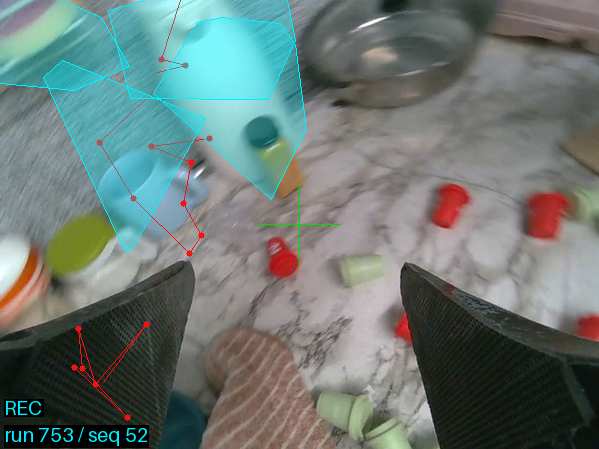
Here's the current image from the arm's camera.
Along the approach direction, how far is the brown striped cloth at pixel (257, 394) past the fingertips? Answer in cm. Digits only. 1.2
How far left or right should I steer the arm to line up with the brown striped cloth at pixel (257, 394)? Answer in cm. left: 3.1
